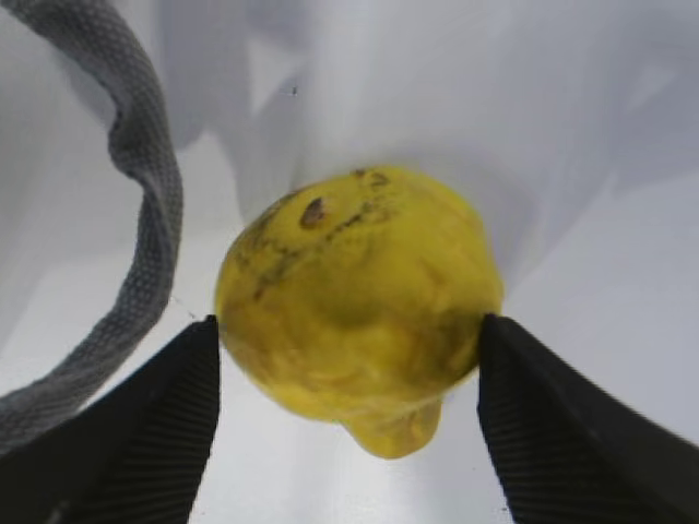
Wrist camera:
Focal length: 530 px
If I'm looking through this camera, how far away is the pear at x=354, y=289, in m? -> 0.118 m.
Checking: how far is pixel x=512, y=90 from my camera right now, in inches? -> Roughly 6.5 in from the viewpoint.
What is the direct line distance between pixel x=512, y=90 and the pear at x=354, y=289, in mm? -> ~89 mm
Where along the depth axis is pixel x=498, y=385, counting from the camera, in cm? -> Around 10.7 cm.
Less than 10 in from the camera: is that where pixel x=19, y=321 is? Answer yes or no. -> Yes
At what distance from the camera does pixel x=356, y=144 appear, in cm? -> 17.1 cm or so.
